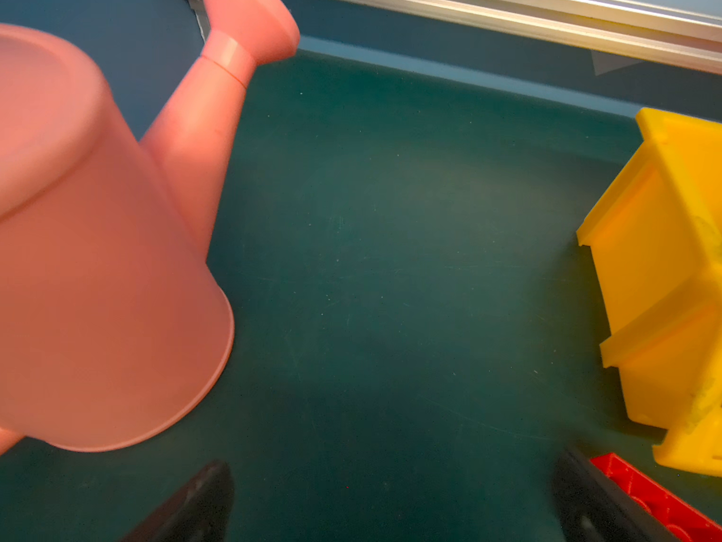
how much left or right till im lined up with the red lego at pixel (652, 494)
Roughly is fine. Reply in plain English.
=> The lateral shift required before the jaws line up with the red lego at pixel (652, 494) is 109 mm to the right.
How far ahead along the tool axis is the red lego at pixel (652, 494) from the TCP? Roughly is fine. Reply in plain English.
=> Measured along the approach axis, the fingertips are short of the red lego at pixel (652, 494) by 15 mm.
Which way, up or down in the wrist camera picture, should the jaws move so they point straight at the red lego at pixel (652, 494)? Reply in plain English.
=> Aiming the end effector at the red lego at pixel (652, 494) requires, in the camera image, a move down.
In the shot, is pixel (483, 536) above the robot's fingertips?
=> No.
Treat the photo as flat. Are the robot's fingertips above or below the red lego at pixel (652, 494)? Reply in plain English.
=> In the photo, the robot's fingertips are above the red lego at pixel (652, 494).
